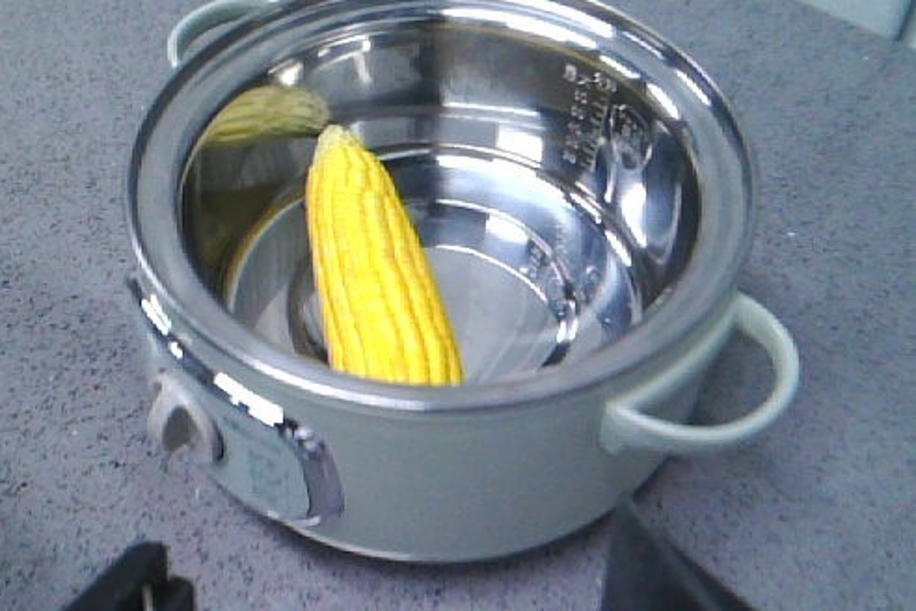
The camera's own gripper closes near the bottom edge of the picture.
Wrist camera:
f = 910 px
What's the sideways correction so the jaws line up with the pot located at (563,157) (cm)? right by 8.3
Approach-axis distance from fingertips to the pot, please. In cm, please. 33.6
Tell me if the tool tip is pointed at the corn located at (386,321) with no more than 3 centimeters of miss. no
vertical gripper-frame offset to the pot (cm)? up by 0.5
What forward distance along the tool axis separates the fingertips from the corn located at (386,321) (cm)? 23.5
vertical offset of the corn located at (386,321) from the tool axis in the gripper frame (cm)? down by 4.2
